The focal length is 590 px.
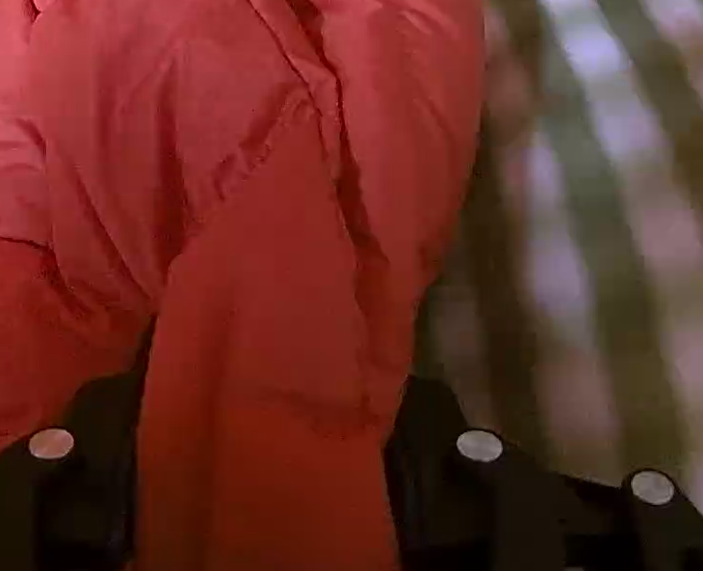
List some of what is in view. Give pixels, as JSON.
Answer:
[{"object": "jacket", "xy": [162, 123]}]

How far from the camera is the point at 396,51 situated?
125mm

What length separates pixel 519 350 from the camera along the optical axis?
0.134 meters

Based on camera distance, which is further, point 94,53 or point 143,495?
point 94,53

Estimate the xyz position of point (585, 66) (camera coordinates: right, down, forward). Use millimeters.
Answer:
(69, -59, 152)

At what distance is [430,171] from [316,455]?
6.5 centimetres

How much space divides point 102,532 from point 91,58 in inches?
4.87

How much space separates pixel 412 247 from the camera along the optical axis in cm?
11.5

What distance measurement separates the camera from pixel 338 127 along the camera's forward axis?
0.120 meters

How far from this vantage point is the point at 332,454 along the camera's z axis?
0.085 m

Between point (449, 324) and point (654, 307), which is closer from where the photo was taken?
point (654, 307)

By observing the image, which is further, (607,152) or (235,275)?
(607,152)

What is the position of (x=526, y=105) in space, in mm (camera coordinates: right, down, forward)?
(51, -49, 159)

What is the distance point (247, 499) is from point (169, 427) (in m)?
0.017

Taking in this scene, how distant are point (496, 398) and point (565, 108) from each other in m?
0.080

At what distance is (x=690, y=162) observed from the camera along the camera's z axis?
0.409ft

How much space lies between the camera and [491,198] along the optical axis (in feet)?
0.507

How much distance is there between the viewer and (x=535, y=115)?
15.6 cm
